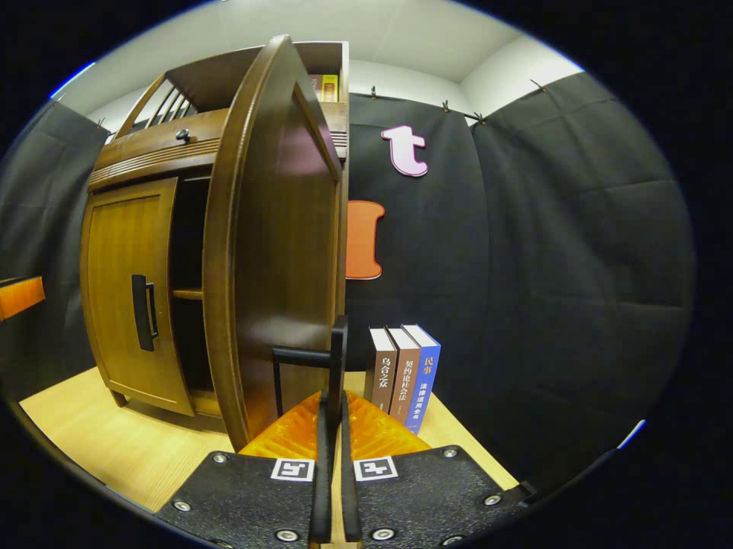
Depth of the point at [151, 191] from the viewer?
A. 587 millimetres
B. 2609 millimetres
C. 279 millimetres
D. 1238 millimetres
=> C
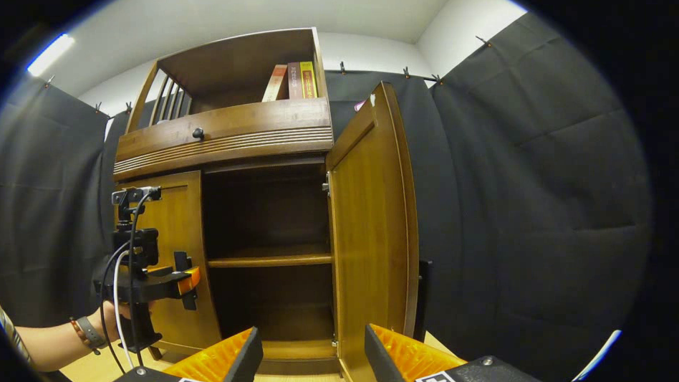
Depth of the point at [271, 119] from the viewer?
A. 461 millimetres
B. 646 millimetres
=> A
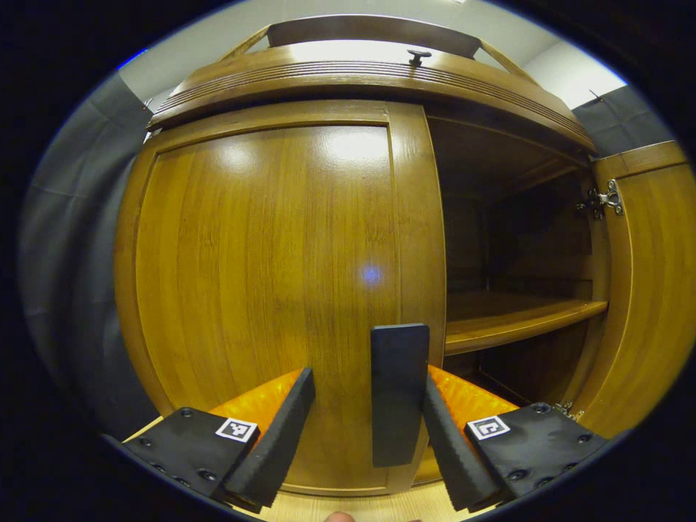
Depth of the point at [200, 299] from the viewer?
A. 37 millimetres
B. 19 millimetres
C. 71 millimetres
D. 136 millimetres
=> D
